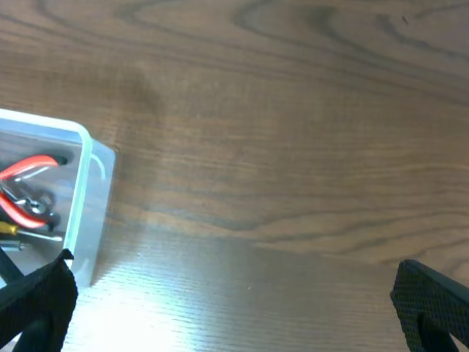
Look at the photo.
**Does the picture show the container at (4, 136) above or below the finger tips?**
above

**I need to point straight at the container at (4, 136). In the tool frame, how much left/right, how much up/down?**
266 millimetres to the left, then 58 millimetres down

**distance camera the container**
385 millimetres

